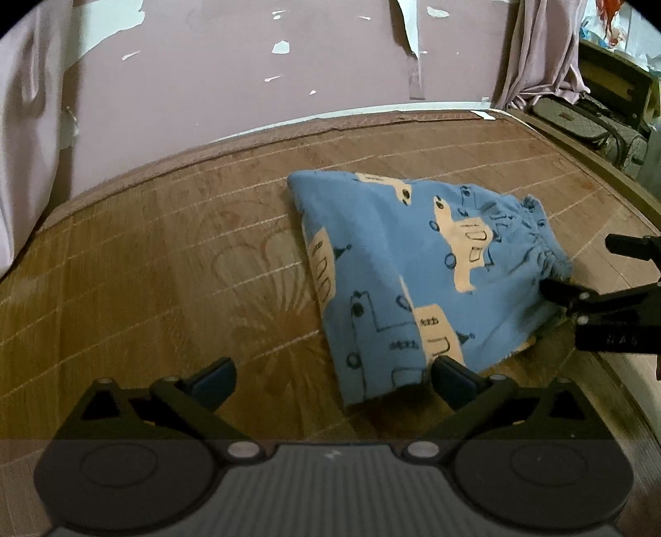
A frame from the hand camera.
(1) Find the woven mat and give the pixel.
Solution: (165, 269)
(2) Distance of the pink wall at pixel (248, 83) from the lens?
Solution: 35.9 centimetres
